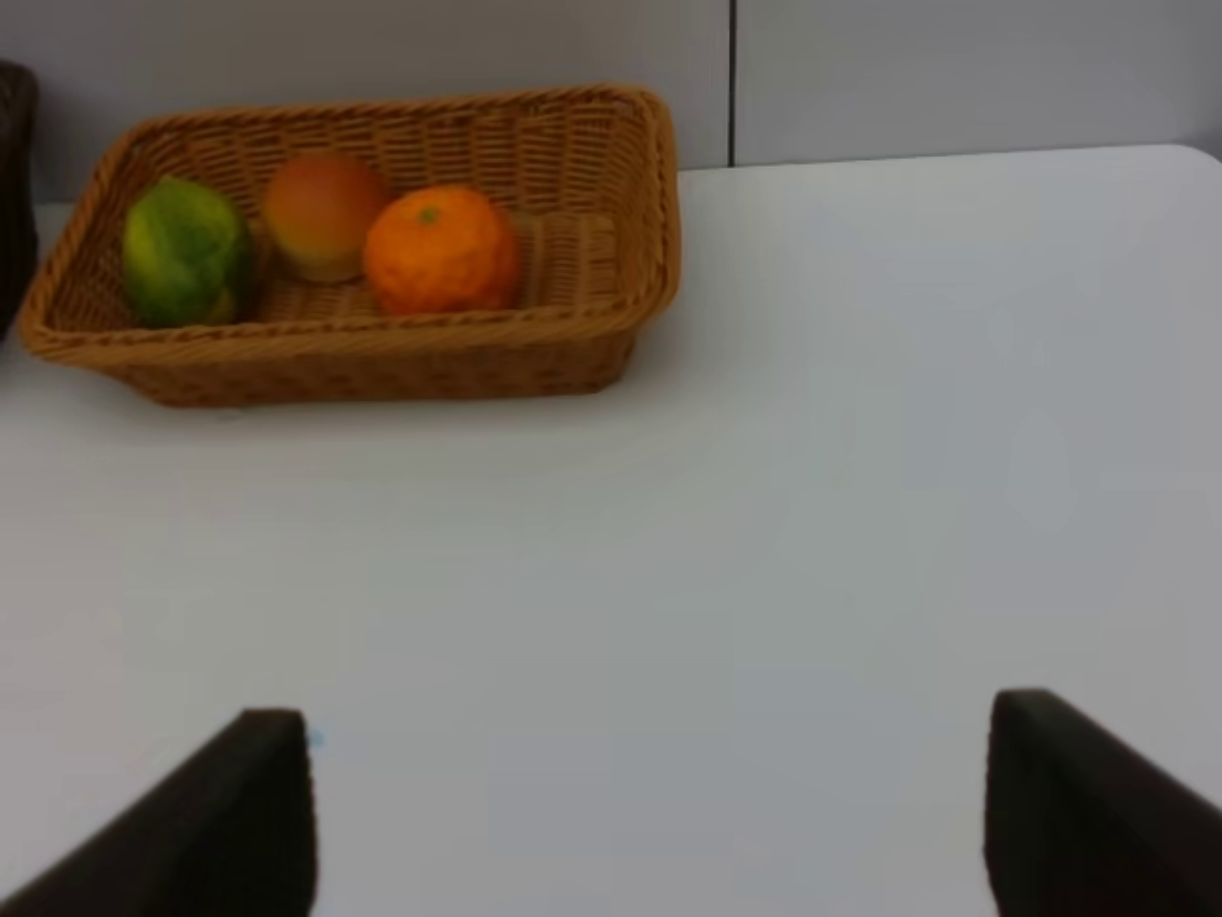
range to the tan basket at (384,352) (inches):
19.6
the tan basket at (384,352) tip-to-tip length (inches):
11.7
